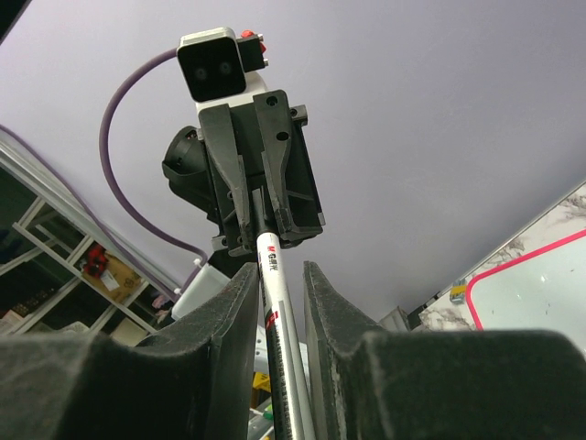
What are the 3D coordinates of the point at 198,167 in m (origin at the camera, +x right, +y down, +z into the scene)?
(-0.087, -0.049, 0.322)

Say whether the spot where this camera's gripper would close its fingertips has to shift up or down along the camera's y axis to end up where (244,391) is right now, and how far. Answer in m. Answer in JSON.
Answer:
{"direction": "down", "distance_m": 0.029}

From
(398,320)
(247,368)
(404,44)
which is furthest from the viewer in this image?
(398,320)

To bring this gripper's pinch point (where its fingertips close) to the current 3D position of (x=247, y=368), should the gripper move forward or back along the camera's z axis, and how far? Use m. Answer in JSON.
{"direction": "back", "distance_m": 0.037}

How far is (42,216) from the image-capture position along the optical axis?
222.0 cm

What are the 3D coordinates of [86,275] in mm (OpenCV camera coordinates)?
(-1235, 316, 2107)

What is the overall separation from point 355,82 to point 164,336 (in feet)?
2.118

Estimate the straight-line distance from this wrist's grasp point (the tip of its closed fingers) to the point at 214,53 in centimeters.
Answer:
17.0

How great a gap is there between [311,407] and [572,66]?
2.582ft

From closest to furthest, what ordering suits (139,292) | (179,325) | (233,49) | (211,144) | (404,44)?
1. (179,325)
2. (211,144)
3. (233,49)
4. (404,44)
5. (139,292)

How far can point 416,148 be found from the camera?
2.229 ft

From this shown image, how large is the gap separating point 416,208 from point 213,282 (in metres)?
0.468

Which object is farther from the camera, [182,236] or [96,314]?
[96,314]

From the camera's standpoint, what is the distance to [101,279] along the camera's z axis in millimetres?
2118

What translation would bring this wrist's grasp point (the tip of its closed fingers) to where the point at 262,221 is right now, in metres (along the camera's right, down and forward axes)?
(-0.009, -0.020, 0.018)

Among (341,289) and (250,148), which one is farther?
(341,289)

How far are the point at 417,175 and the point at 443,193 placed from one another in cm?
6.7

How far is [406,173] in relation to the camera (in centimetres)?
69.6

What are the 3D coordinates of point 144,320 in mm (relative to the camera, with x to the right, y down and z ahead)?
(-961, 624, 2271)

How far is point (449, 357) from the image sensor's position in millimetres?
33

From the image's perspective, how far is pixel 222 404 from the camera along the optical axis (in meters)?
0.074

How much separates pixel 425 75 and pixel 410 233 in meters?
0.301

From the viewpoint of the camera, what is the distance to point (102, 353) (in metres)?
0.036

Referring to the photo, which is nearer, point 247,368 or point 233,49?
point 247,368

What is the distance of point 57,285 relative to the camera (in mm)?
2177

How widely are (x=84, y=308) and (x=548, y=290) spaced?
8.087ft

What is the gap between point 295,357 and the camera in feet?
0.365
